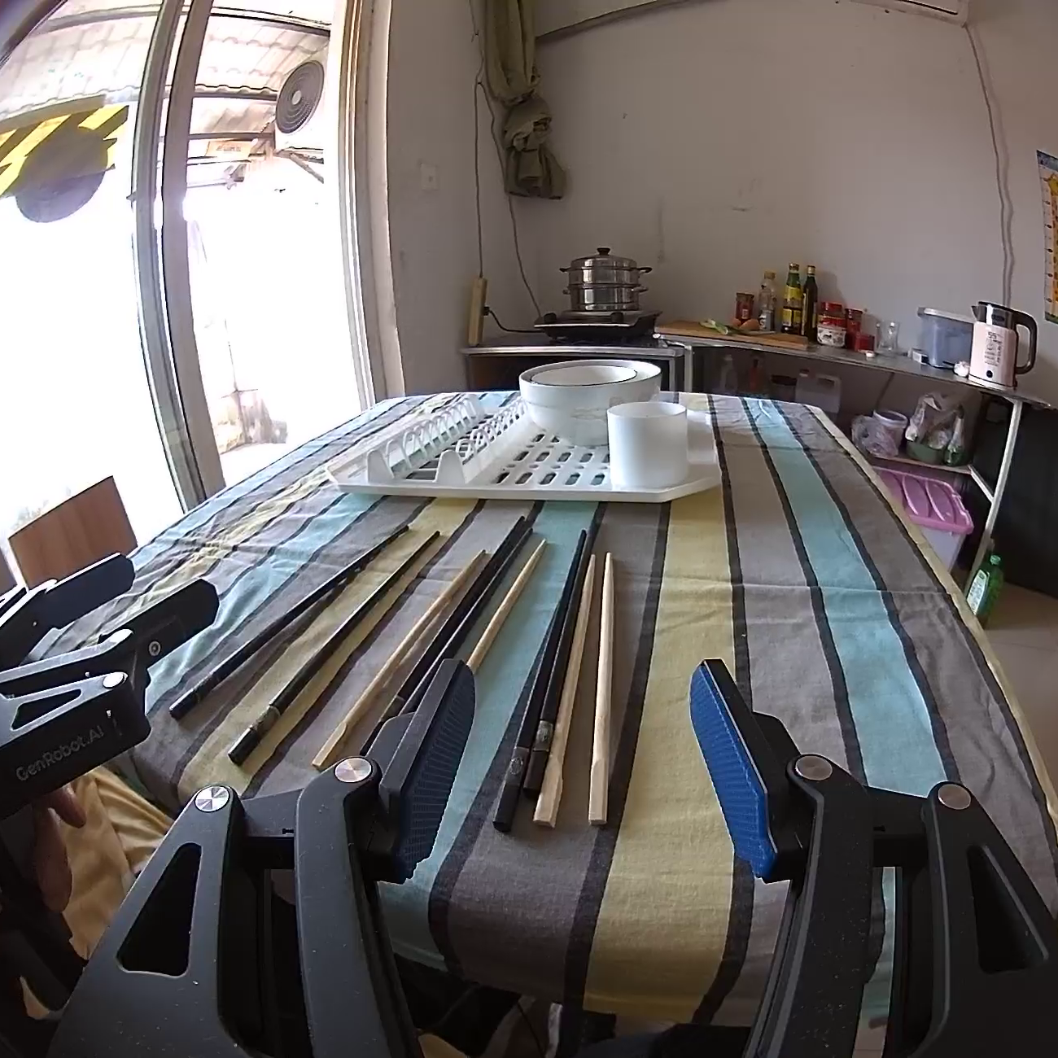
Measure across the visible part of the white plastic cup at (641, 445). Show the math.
Real span ≈ 6.5 cm
Opposite edges: (610, 447), (688, 443)
Apparent span = √((688 - 610)² + (447 - 443)²) = 78 px
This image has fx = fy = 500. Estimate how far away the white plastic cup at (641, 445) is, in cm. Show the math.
Distance from the camera = focal length · real span / apparent span = 500 · 6.5 / 78 = 41.7 cm
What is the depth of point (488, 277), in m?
1.56
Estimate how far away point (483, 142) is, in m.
1.31
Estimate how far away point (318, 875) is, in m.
0.05
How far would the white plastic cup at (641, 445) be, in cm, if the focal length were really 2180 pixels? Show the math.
Distance from the camera = focal length · real span / apparent span = 2180 · 6.5 / 78 = 181.7 cm
